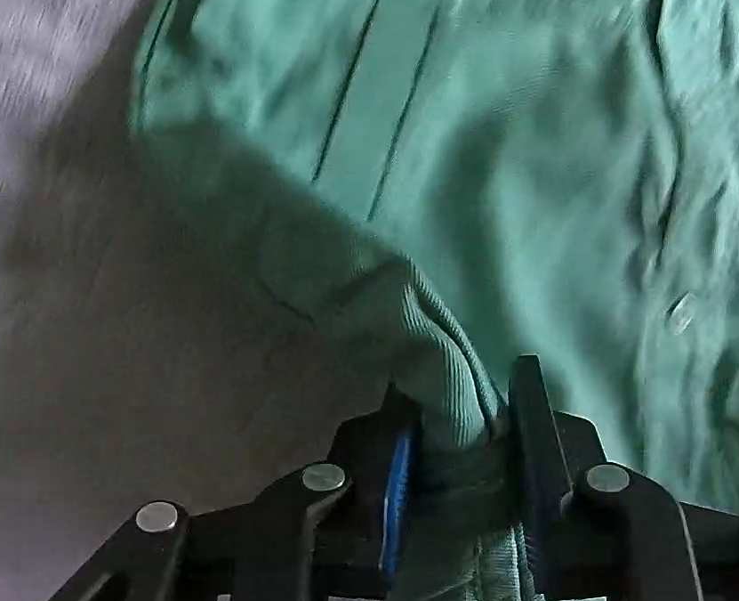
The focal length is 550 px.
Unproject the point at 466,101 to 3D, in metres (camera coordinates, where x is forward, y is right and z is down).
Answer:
(0.191, 0.035, -0.073)

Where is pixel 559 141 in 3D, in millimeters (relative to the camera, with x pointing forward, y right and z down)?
(201, 75, -63)

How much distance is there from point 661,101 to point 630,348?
0.386ft

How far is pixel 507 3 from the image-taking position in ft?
0.639

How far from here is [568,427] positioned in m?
0.093

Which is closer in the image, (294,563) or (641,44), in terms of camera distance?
(294,563)

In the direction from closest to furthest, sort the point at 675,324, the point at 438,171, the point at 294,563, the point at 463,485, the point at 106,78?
the point at 294,563 < the point at 463,485 < the point at 106,78 < the point at 438,171 < the point at 675,324

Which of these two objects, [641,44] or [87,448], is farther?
[641,44]

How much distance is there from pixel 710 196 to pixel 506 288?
13.2cm

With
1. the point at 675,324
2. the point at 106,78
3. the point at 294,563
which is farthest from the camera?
the point at 675,324

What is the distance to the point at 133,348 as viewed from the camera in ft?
0.550

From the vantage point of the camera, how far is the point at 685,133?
0.221m

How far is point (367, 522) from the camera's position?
0.076m

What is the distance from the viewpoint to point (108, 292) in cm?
16.2

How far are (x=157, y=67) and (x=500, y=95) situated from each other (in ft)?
0.413

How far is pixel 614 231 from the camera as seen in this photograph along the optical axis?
0.699ft

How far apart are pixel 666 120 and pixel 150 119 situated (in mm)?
215

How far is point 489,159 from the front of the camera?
7.64 inches

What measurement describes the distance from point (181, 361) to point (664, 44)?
0.264m

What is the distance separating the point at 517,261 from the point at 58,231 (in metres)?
0.159

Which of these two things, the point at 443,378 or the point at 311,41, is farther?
the point at 311,41

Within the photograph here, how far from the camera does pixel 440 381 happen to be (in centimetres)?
10.4

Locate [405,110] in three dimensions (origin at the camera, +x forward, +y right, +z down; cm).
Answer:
(18.4, 1.2, -6.6)
